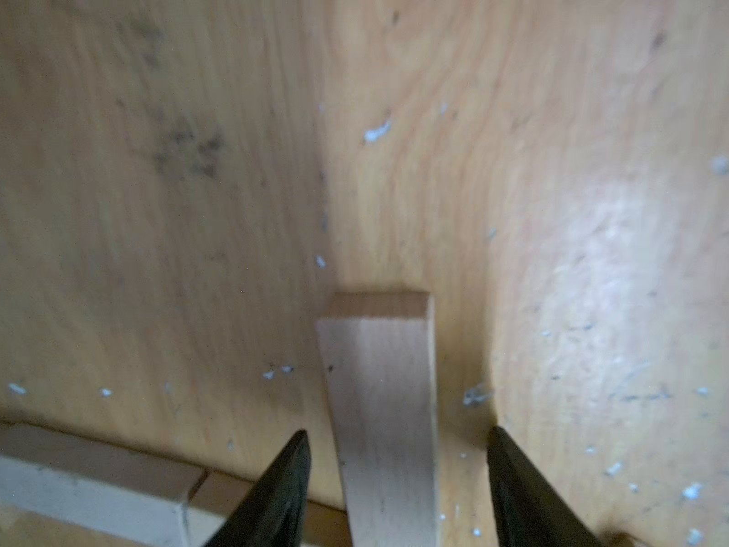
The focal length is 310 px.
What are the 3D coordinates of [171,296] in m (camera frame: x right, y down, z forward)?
(-0.061, 0.007, 0.104)

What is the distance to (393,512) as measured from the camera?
9.6 cm

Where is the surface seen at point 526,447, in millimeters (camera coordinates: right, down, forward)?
(50, 50, 91)

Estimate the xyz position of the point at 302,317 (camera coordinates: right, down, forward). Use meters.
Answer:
(-0.018, 0.012, 0.094)

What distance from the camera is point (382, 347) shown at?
0.078 m

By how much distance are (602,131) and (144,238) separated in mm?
124

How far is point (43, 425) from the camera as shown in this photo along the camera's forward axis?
0.143m

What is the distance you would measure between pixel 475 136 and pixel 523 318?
0.147ft

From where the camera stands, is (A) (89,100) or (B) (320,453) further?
(B) (320,453)

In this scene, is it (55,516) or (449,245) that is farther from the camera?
(55,516)

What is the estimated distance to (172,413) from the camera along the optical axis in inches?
4.82

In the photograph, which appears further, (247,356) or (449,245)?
(247,356)

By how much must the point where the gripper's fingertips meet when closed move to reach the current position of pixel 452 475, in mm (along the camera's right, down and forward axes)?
(21, 13, 6)

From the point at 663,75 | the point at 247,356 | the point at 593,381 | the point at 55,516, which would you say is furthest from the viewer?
the point at 55,516

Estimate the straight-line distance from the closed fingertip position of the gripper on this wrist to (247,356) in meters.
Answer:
0.054

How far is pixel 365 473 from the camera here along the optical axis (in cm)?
9.4

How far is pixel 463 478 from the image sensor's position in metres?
0.100

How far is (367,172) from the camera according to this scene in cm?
7.5

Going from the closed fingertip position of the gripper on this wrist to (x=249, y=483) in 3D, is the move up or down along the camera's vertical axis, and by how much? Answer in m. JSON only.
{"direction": "down", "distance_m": 0.025}

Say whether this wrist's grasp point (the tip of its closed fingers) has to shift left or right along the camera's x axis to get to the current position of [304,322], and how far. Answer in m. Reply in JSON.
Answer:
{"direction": "left", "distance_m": 0.027}

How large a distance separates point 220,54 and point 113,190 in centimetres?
5.1

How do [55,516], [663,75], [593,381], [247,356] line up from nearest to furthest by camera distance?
[663,75] < [593,381] < [247,356] < [55,516]

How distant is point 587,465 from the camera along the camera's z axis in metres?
0.088

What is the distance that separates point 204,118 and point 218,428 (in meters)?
0.099

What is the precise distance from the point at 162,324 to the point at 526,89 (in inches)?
4.86

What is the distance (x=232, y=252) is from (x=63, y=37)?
0.063 metres

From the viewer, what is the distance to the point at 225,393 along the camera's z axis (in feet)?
0.369
